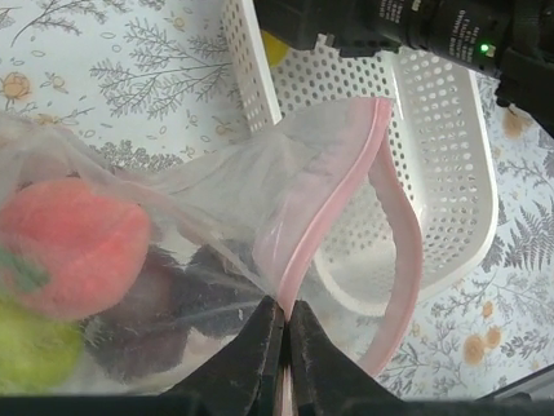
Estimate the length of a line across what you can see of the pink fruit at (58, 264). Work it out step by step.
True span: about 6.9 cm
Endpoints: (39, 310), (92, 188)
Apparent span = sqrt((92 - 39)^2 + (310 - 188)^2) = 133 px
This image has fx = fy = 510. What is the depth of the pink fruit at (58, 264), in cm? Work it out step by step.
Distance from the camera = focal length * true span / apparent span = 510 * 6.9 / 133 = 26.5 cm
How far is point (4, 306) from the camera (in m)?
0.26
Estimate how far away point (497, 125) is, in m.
0.66
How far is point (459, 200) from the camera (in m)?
0.54
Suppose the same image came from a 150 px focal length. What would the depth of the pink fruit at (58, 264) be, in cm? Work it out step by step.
Distance from the camera = focal length * true span / apparent span = 150 * 6.9 / 133 = 7.8 cm
